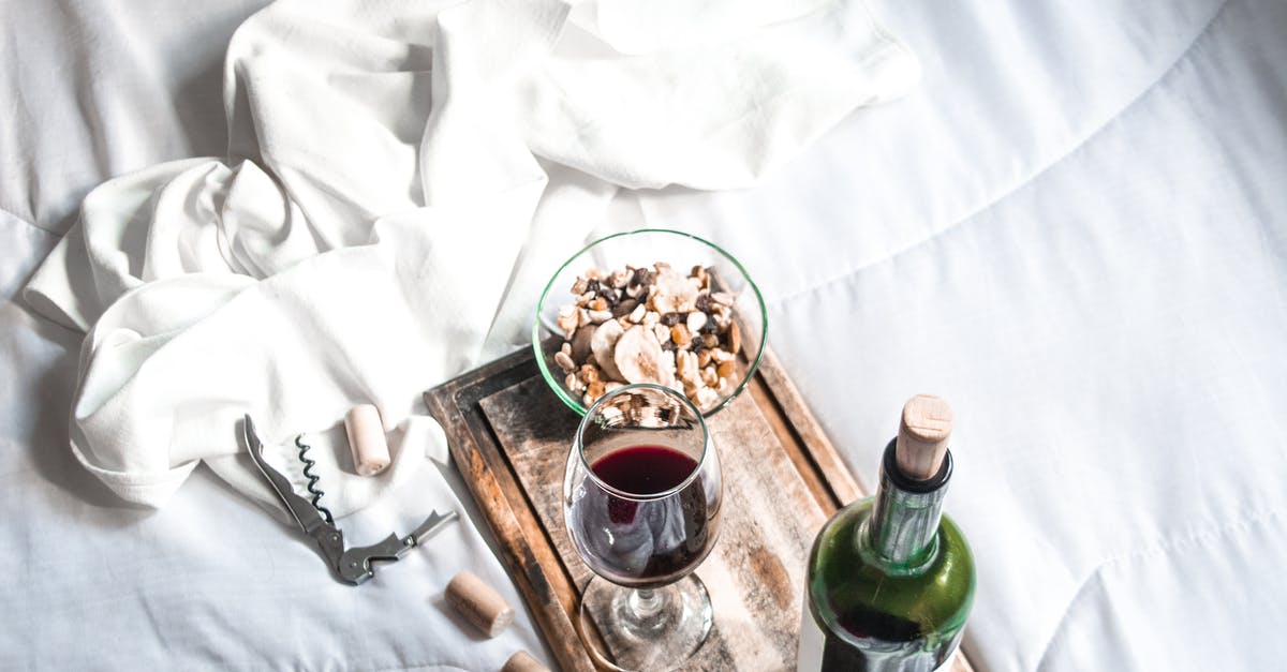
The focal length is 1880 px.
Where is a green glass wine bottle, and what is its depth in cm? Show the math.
Position in the image: (892, 563)
Endpoints: (861, 671), (938, 401)
Size in pixels = sqrt((938 - 861)**2 + (671 - 401)**2) = 281 px
Physical size ~ 13.1 cm
Distance = focal length * physical size / size in pixels = 1880 * 13.1 / 281 = 87.6 cm
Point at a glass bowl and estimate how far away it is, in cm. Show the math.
Position in the image: (716, 309)
Endpoints: (532, 325), (766, 317)
Size in pixels = sqrt((766 - 532)**2 + (325 - 317)**2) = 234 px
Physical size ~ 13.8 cm
Distance = focal length * physical size / size in pixels = 1880 * 13.8 / 234 = 110.9 cm
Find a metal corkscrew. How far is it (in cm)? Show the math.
Position in the image: (324, 522)
Endpoints: (242, 436), (399, 557)
Size in pixels = sqrt((399 - 242)**2 + (557 - 436)**2) = 198 px
Physical size ~ 11.3 cm
Distance = focal length * physical size / size in pixels = 1880 * 11.3 / 198 = 107.3 cm
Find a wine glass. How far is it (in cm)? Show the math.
Position in the image: (644, 525)
Endpoints: (641, 384), (646, 670)
Size in pixels = sqrt((646 - 641)**2 + (670 - 384)**2) = 286 px
Physical size ~ 14.4 cm
Distance = focal length * physical size / size in pixels = 1880 * 14.4 / 286 = 94.7 cm
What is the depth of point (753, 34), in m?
1.24
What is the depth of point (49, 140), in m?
1.24
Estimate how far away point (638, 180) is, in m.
1.17
